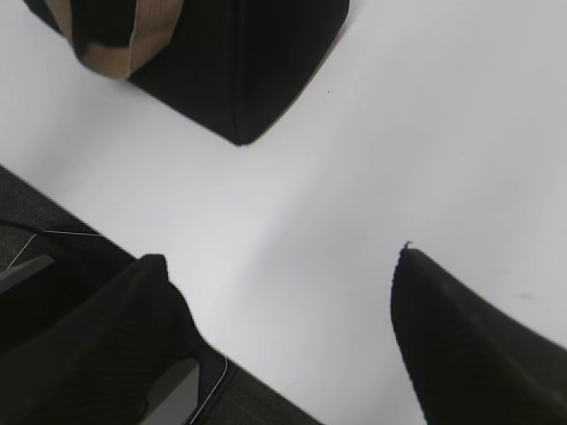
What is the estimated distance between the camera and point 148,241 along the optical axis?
0.37 metres

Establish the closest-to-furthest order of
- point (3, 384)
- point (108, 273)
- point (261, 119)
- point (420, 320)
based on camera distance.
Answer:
point (3, 384), point (420, 320), point (261, 119), point (108, 273)

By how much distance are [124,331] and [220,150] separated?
296 mm

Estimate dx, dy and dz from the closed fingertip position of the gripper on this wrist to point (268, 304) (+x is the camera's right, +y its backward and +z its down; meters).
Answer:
(-0.013, -0.240, 0.064)

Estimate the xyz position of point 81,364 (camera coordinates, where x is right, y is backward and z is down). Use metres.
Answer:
(-0.034, -0.072, 0.028)

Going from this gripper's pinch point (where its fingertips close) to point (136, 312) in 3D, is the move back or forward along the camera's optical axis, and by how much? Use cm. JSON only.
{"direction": "back", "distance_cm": 2.4}

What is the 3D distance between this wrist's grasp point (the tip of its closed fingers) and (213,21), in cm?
21.7

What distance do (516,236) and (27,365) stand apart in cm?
37.1

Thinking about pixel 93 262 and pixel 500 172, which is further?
pixel 93 262

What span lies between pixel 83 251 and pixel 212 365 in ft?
1.23

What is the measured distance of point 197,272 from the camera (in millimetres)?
366

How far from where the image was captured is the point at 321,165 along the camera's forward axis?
1.225ft

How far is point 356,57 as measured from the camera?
15.09 inches

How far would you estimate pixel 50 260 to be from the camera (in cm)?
85.2

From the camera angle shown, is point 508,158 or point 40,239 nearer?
point 508,158

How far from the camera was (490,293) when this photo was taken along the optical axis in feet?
1.16

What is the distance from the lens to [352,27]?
1.269 ft

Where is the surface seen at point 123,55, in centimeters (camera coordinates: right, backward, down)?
(-12.3, -33.4, -10.8)

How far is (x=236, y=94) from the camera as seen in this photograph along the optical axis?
323 millimetres

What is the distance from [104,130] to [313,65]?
0.627ft

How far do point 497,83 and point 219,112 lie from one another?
238 mm

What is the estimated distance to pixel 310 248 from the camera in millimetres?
365

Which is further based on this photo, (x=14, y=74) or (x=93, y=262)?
(x=93, y=262)

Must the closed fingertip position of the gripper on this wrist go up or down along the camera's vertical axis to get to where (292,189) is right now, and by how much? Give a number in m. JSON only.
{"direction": "up", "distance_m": 0.031}

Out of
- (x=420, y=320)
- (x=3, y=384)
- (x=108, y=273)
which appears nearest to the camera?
(x=3, y=384)

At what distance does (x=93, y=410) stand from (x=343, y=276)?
29.7cm

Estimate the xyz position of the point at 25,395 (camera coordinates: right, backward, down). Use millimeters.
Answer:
(-36, -61, 28)
